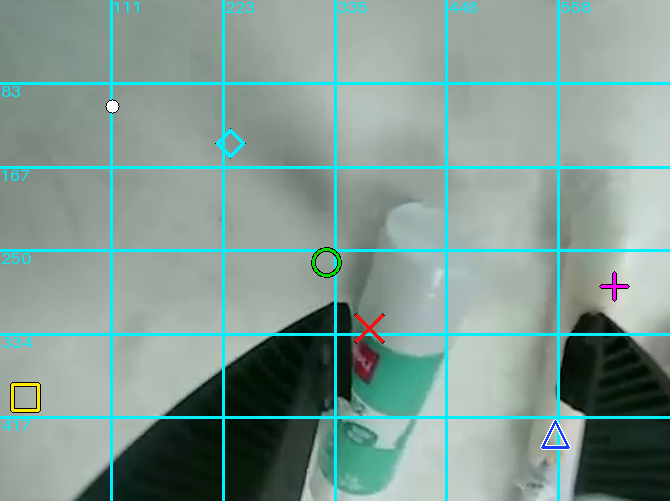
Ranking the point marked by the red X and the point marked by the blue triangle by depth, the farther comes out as the point marked by the blue triangle.
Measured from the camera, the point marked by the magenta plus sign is 144 mm away.
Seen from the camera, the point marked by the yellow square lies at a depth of 200 mm.
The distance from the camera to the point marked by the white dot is 139 mm.
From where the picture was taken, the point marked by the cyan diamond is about 139 mm away.
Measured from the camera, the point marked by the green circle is 152 mm away.
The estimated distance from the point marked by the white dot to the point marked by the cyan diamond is 25 mm.
